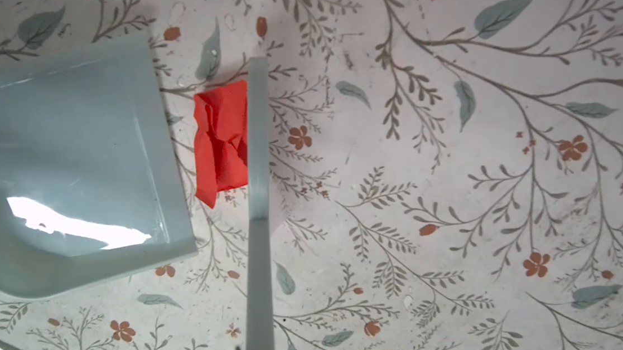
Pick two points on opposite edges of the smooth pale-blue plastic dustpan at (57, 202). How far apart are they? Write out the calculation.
Actual size ~ 13.1 cm
Edges: (22, 61), (78, 287)
Apparent size = sqrt((78 - 22)**2 + (287 - 61)**2) = 233 px
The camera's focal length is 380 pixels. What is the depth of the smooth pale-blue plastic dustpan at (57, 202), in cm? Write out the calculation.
Distance from the camera = focal length * actual size / apparent size = 380 * 13.1 / 233 = 21.4 cm
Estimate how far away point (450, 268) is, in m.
0.25
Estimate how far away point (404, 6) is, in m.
0.20
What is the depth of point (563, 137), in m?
0.22
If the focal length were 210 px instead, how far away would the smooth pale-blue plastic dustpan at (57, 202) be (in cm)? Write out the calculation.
Distance from the camera = focal length * actual size / apparent size = 210 * 13.1 / 233 = 11.8 cm
